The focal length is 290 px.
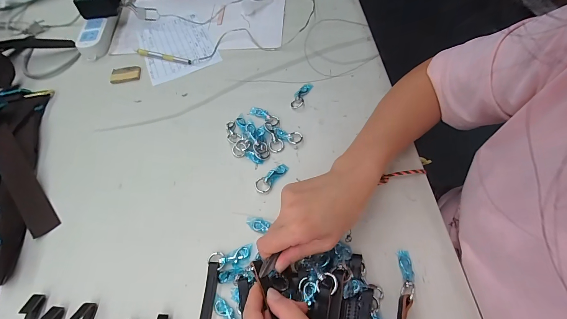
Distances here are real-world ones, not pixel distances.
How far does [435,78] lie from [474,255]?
8.45 inches

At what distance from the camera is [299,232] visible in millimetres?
281

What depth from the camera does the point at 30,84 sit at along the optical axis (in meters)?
0.567

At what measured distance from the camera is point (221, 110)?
0.495m

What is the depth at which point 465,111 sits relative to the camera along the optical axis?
0.343 meters

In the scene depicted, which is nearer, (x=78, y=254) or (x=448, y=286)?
(x=448, y=286)

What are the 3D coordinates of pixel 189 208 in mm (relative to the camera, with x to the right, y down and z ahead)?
(-131, 68, 399)

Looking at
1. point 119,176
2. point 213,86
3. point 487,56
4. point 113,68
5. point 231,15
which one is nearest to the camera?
point 487,56

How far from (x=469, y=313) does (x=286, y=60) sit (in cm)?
45.6

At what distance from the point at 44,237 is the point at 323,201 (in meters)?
0.383

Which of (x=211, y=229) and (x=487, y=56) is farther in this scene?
(x=211, y=229)

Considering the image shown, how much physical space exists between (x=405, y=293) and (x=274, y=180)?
20.5 cm

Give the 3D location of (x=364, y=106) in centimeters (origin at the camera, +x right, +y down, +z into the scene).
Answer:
(13.1, -8.6, 46.0)

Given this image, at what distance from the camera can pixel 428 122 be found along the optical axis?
1.245ft

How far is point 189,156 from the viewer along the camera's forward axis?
445mm

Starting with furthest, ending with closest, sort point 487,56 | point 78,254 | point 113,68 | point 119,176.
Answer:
point 113,68 → point 119,176 → point 78,254 → point 487,56

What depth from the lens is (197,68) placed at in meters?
0.555

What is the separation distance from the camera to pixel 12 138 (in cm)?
45.8

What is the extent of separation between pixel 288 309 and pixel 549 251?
8.63 inches

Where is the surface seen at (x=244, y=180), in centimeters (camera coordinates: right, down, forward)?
(-5.6, 3.0, 41.3)

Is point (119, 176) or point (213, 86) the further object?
point (213, 86)

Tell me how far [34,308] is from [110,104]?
1.121 feet

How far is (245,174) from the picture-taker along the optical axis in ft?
1.370
